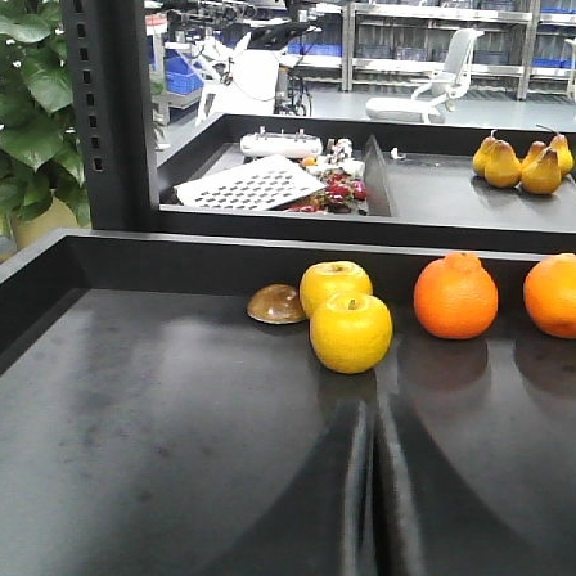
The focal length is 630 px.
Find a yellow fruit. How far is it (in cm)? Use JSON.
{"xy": [351, 327], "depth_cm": 62.0}
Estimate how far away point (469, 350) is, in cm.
70.7
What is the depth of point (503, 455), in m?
0.544
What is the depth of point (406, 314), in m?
0.776
